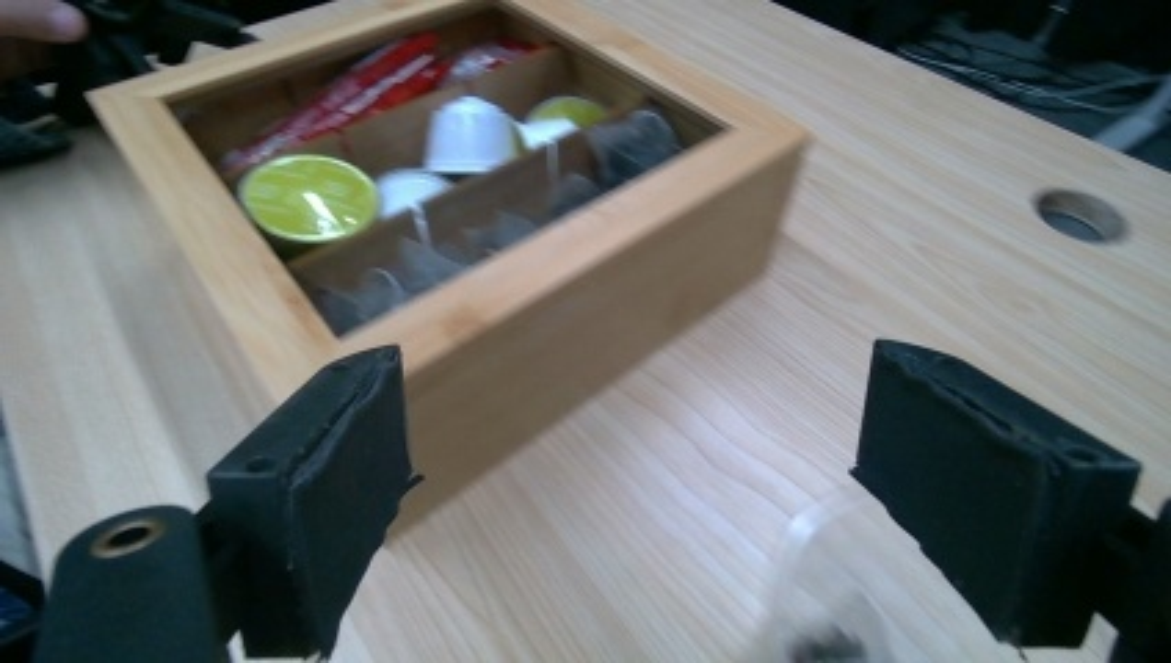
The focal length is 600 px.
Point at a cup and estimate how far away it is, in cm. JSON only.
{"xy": [470, 131], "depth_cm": 28.1}
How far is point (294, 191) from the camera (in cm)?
25.1
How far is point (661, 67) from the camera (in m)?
0.300
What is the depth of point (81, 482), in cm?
24.5
